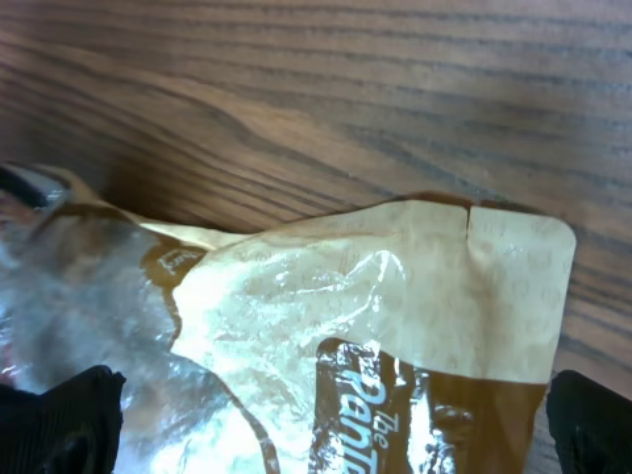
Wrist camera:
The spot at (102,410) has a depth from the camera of 3 inches.
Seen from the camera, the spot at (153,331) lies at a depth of 6 inches.
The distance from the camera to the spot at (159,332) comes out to 6 inches.
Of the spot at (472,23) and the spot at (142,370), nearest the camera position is the spot at (472,23).
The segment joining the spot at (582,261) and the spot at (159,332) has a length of 5 inches.
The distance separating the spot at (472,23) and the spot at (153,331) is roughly 5 inches.
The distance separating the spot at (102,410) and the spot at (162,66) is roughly 5 inches.
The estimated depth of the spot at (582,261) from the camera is 4 inches.
